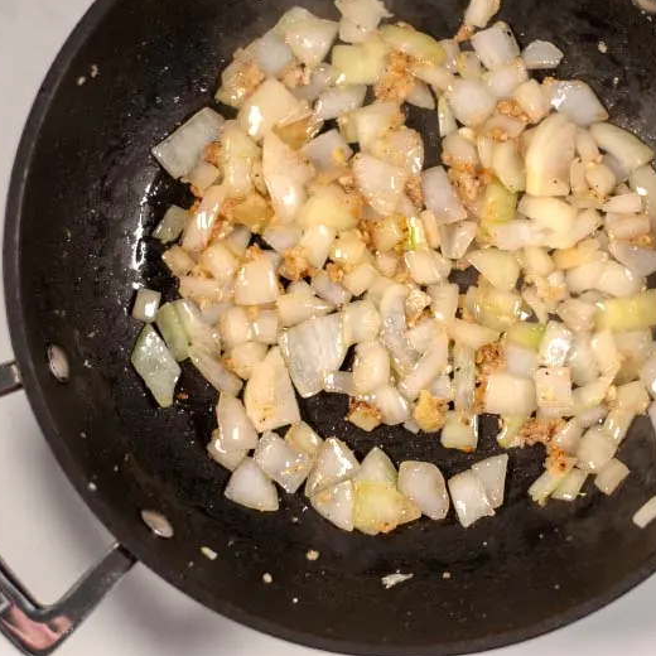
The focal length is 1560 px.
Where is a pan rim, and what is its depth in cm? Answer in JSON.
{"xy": [97, 19], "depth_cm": 56.0}
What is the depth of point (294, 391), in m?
0.610
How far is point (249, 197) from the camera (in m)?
0.609
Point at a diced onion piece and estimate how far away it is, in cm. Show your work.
Position in the image: (155, 366)
Edge pixels: (143, 328), (169, 405)
Span in the image = sqrt((169 - 143)^2 + (405 - 328)^2) = 81 px
True span: about 3.2 cm
Distance = focal length * true span / span in the image = 1560 * 3.2 / 81 = 61.6 cm
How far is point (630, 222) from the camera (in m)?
0.609
